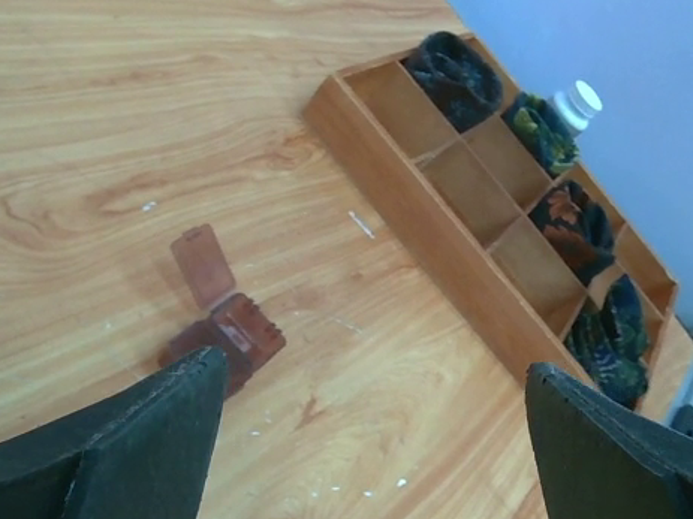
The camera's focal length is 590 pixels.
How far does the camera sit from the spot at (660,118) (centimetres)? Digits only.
71.3
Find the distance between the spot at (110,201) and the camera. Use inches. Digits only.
13.0
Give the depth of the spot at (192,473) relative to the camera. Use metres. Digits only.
0.125
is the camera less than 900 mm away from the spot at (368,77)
Yes.
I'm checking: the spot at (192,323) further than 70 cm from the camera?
No.
